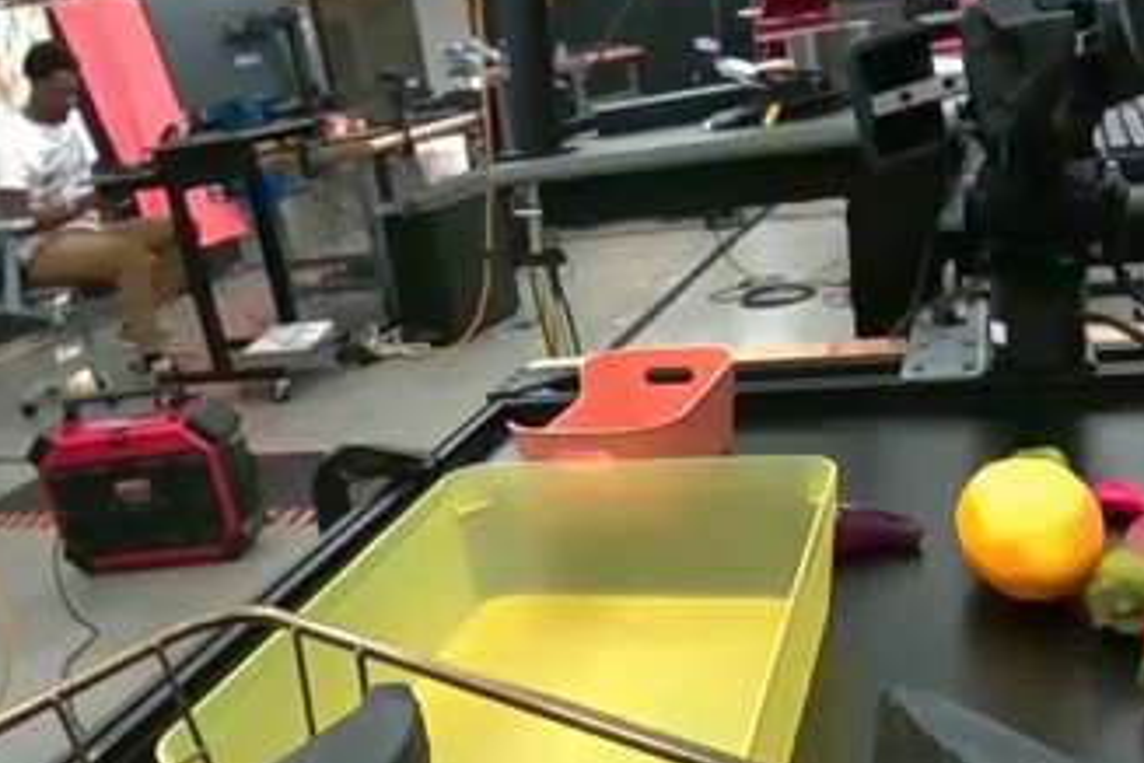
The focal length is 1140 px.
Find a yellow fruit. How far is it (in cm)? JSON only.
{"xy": [1026, 512], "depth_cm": 46.1}
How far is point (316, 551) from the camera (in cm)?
62.8
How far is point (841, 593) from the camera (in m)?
0.52
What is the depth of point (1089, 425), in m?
0.65
